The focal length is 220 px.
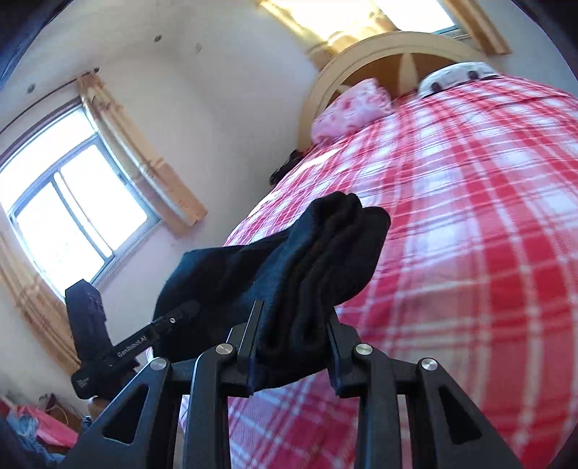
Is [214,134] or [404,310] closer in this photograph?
[404,310]

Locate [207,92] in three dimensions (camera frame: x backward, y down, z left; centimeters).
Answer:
(-180.1, -163.9, 88.7)

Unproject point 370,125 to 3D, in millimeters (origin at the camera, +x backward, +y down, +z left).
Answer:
(-982, -640, -412)

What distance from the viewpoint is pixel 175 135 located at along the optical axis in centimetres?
156.2

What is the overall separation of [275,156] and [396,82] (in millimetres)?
1337

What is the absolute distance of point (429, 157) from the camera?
375 millimetres

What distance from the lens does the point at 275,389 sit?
0.207 metres

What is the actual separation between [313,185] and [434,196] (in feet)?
1.483

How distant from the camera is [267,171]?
2175mm

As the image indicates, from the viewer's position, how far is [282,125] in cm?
180.9

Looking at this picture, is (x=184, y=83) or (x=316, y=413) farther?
(x=184, y=83)

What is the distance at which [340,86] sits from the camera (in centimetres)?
133.5

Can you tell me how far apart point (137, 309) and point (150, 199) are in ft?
2.546

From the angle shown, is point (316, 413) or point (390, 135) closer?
point (316, 413)

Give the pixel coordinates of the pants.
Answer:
[318,260]

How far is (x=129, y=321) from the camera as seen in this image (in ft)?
3.783

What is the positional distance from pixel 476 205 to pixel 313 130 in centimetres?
133.1

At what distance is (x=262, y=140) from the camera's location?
6.510ft
